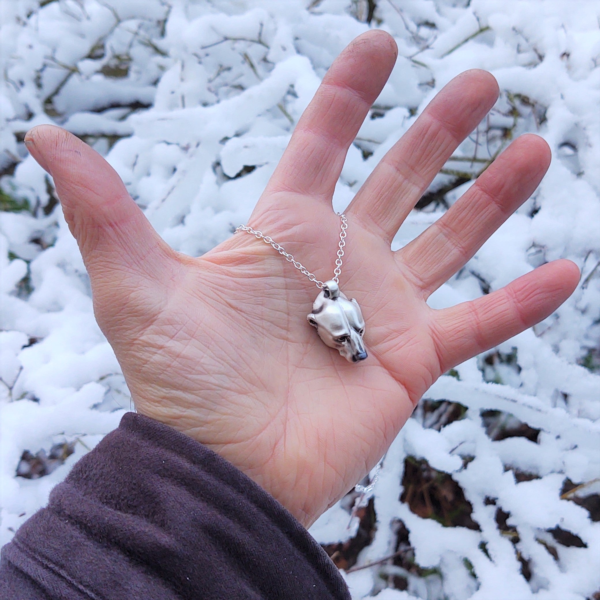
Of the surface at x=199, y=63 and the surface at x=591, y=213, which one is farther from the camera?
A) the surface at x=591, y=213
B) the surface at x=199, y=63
B) the surface at x=199, y=63
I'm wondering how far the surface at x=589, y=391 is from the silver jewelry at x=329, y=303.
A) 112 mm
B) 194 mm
A) 112 mm
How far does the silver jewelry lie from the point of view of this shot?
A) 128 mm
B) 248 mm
B) 248 mm
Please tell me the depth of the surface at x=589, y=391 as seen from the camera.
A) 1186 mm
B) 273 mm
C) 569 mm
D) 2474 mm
B) 273 mm
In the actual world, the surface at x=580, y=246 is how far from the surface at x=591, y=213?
14 mm
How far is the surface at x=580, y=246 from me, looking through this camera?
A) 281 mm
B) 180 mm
A) 281 mm
